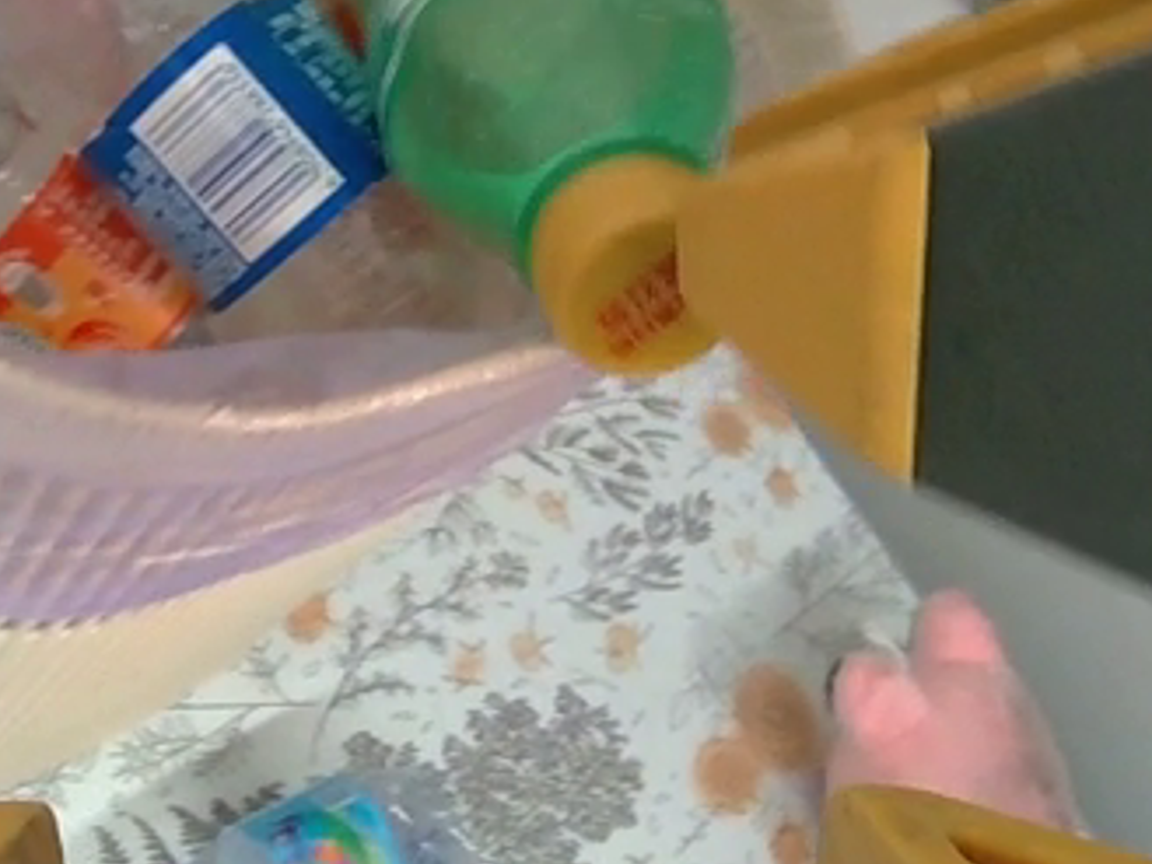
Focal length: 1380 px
If the photo were rotated 90 degrees clockwise, which would be further left: the yellow cap near <604, 246> or the green bottle near <554, 61>?
Answer:
The yellow cap
When handing tools across in bottom-to-top image order, which of the green bottle near <554, 61> or the yellow cap near <604, 246> passes over last?
Answer:
The green bottle
